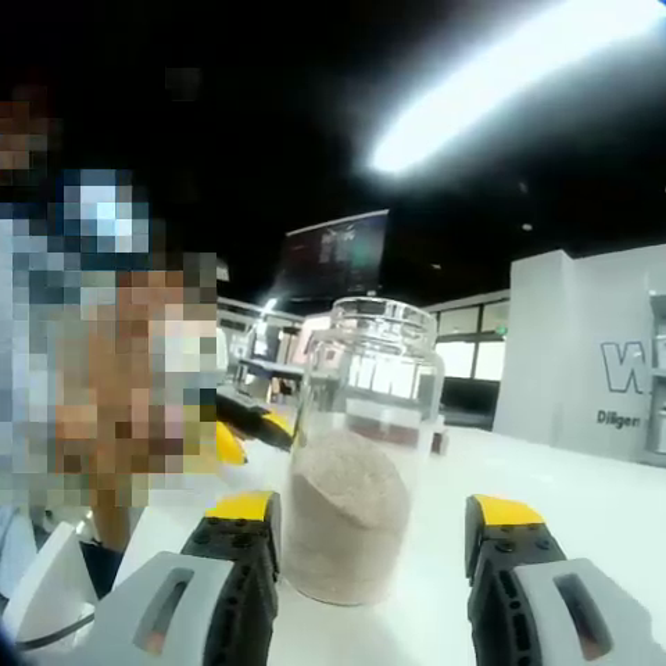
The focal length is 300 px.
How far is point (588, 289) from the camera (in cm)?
226.7
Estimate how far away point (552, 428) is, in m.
2.306
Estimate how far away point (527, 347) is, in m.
2.677
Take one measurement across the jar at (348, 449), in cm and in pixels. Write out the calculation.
Real span ≈ 6.1 cm
Edge pixels: (294, 441), (423, 461)
Span in the image = √((423 − 294)² + (461 − 441)²) = 131 px
